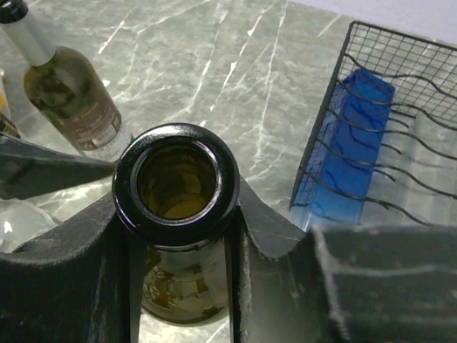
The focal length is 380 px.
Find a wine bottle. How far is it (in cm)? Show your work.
Location: (67, 93)
Edge pixels: (28, 100), (79, 51)
Span in the image = sqrt((79 - 28)^2 + (100 - 51)^2) = 71 px
Real span: about 7.2 cm
Depth = focal length * real span / span in the image = 380 * 7.2 / 71 = 38.5 cm
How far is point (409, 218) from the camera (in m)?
0.47
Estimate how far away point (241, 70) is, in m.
0.60
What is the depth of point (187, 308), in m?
0.16
